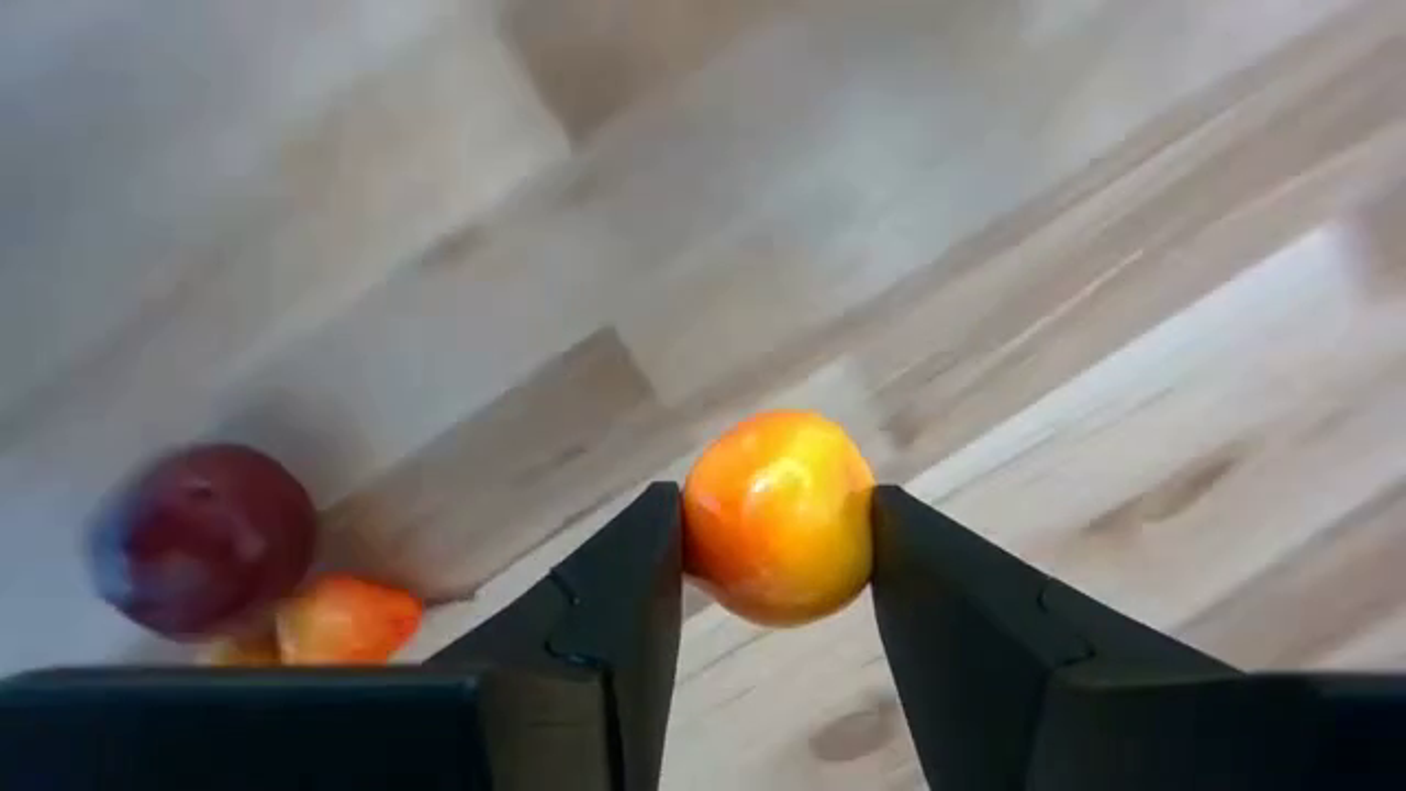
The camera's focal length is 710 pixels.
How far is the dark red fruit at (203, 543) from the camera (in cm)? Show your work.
Actual size ≈ 4.5 cm
Opposite edges: (141, 475), (267, 613)
Size in pixels = √((267 − 141)² + (613 − 475)²) = 187 px
Distance from the camera = focal length × actual size ÷ size in pixels = 710 × 4.5 ÷ 187 = 17.1 cm
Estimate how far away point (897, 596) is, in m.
0.088
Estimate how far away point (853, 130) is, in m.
0.195
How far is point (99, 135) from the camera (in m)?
0.183
